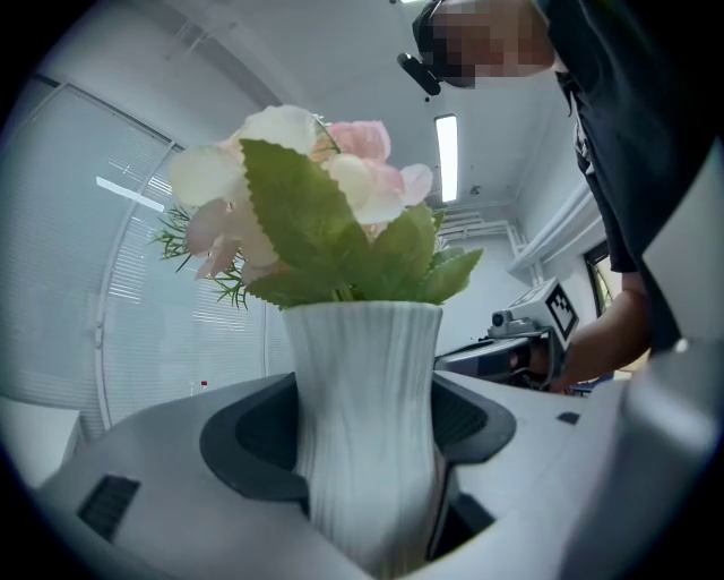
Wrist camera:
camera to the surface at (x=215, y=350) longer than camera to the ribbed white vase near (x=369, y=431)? Yes.
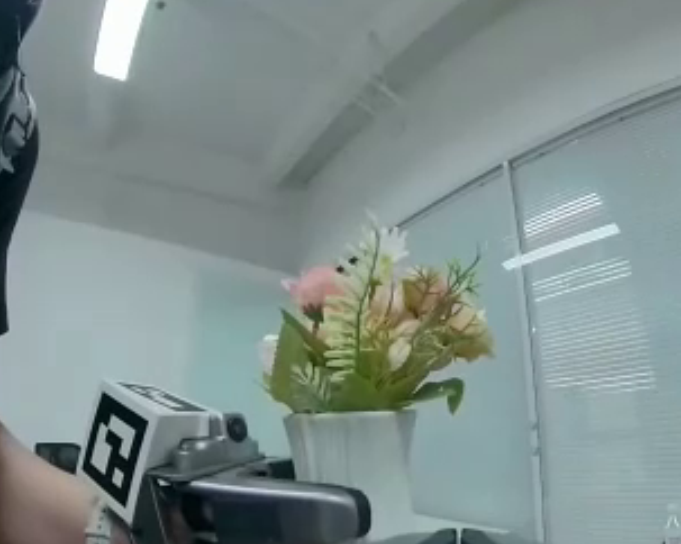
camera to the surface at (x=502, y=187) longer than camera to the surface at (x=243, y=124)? No.
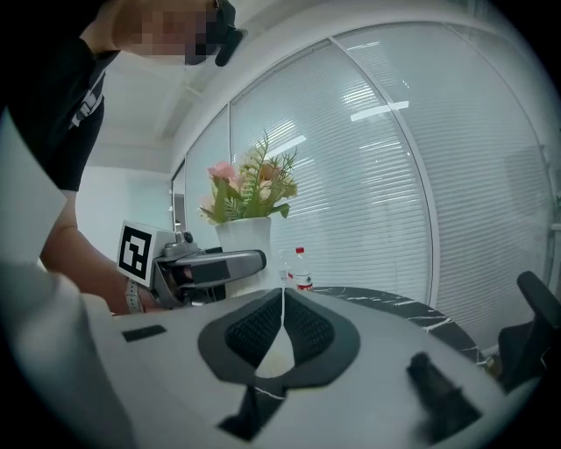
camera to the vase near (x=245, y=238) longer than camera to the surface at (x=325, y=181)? No.
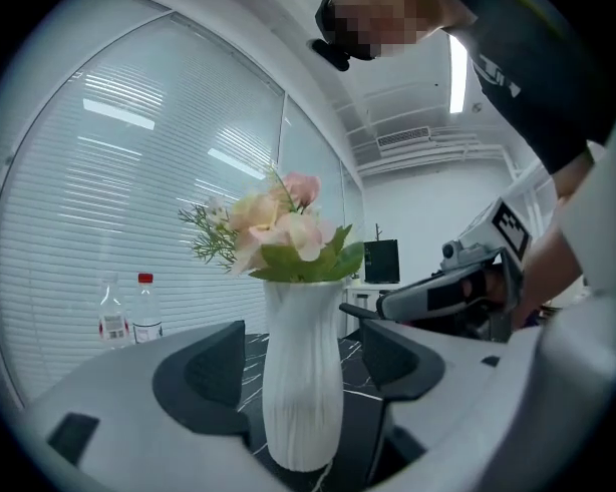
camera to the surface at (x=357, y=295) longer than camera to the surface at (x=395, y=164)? No.
